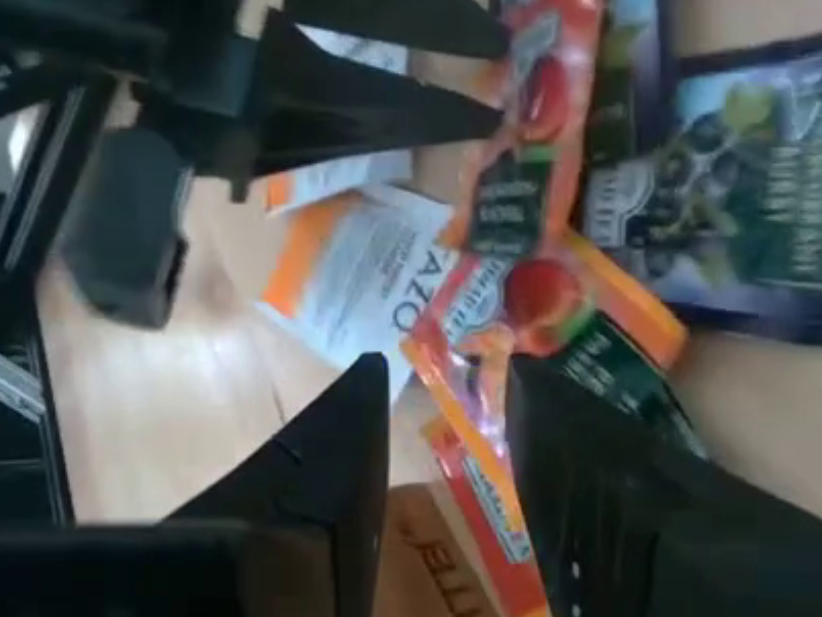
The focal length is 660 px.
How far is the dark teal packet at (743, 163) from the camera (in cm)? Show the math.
True size ≈ 6.4 cm
Edges: (716, 328), (764, 46)
Size in pixels = √((764 − 716)² + (328 − 46)²) = 286 px
Distance from the camera = focal length × true size ÷ size in pixels = 660 × 6.4 ÷ 286 = 14.8 cm
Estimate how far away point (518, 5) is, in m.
0.196
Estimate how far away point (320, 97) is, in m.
0.171
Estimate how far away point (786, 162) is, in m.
0.140
